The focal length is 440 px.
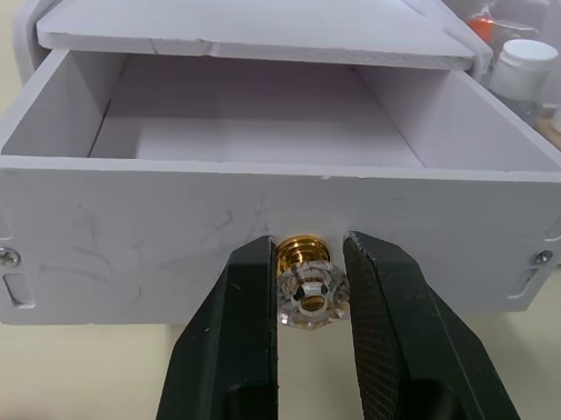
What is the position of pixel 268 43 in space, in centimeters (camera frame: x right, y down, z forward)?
(-0.4, -5.5, 14.4)

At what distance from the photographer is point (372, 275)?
78mm

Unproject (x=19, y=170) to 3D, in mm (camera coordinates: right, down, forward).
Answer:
(-50, -8, 81)

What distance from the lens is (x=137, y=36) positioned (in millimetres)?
136

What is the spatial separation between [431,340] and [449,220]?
0.146ft

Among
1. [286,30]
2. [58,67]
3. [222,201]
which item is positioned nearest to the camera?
[222,201]

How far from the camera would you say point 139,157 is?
15.0 centimetres

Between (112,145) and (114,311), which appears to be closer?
(114,311)

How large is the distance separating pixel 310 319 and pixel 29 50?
0.386 feet

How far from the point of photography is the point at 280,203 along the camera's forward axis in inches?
3.60

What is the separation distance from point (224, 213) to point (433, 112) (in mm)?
103

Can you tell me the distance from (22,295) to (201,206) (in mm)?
51

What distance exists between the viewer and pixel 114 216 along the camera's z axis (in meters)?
0.090

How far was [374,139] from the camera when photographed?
0.591 feet

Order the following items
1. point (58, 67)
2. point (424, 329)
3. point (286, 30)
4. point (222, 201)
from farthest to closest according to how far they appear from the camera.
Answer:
point (286, 30) → point (58, 67) → point (222, 201) → point (424, 329)

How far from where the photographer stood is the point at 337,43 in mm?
150

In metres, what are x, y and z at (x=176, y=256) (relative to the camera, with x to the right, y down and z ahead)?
(-0.023, 0.010, 0.098)

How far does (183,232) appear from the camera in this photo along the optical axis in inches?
3.70

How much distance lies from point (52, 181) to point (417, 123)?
0.135 m

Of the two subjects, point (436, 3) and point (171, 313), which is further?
point (436, 3)

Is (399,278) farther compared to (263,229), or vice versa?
(263,229)

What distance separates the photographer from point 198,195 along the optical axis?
8.8 centimetres
